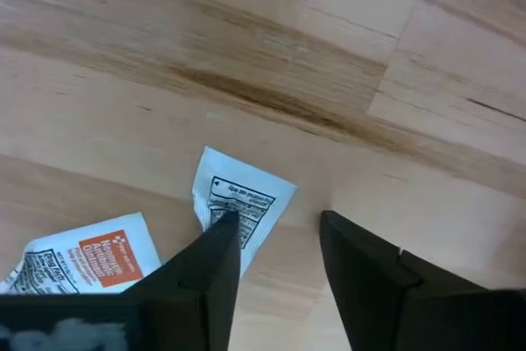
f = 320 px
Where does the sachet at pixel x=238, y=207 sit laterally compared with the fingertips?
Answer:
Left 0.7 inches.
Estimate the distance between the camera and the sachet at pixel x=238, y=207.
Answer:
4.1 inches.
